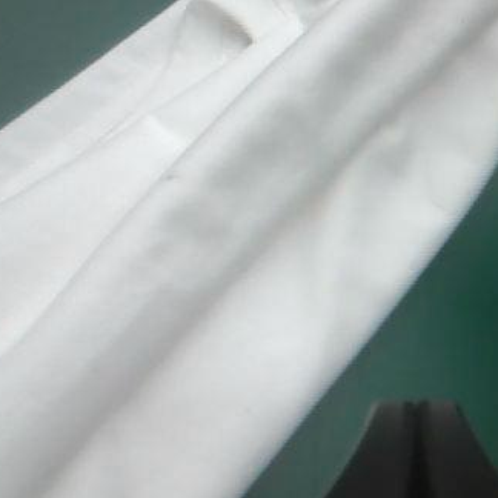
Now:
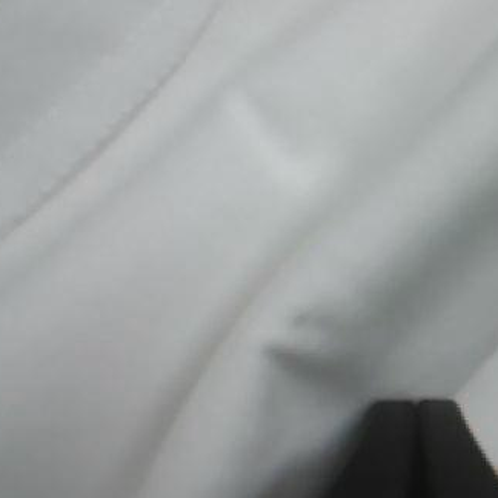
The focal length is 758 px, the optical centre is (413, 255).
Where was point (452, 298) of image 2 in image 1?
[246, 217]
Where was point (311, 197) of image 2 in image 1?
[180, 172]
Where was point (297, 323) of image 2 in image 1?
[166, 215]
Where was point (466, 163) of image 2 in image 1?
[250, 158]
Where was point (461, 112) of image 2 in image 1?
[252, 140]
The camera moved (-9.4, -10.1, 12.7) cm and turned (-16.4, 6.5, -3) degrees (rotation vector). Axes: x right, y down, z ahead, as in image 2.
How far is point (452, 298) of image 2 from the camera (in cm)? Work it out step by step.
In image 1: (246, 217)
Lens distortion: small
Without the rotation = (246, 217) rotated by (16.4, -6.5, 3) degrees = (148, -28)
Shift in y = -28 - 298 = -326 px
Pixels from centre = -28 - 255 = -283 px
Depth = (focal length · move down - pixels from centre · move ahead) / shift = (758 · (-10.1) - (-283) · 12.7) / (-326) = (-7655.8 - (-3594.1)) / (-326) = -4061.7 / (-326) = 12.5 cm
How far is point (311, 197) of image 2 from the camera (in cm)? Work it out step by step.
In image 1: (180, 172)
Lens distortion: small
Without the rotation = (180, 172) rotated by (16.4, -6.5, 3) degrees = (69, -88)
Shift in y = -88 - 197 = -285 px
Pixels from centre = -88 - 255 = -343 px
Depth = (focal length · move down - pixels from centre · move ahead) / shift = (758 · (-10.1) - (-343) · 12.7) / (-285) = (-7655.8 - (-4356.1)) / (-285) = -3299.7 / (-285) = 11.6 cm
